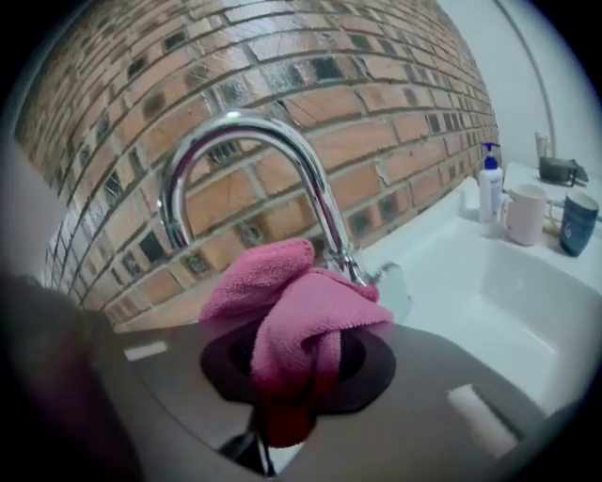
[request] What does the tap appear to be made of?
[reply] The tap appears to be made of polished, chrome-like metal.
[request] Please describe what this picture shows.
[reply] The picture shows a wide-angle view of a pink cloth held by a gripper in front of a curved, shiny faucet, with a white sink, a pump bottle and two cups to the right and a brick-patterned wall behind.
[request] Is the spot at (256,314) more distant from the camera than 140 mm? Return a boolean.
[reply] false
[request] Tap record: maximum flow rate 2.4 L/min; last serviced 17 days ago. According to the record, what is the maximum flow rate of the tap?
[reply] The maximum flow rate of the tap is 2.4 L/min.
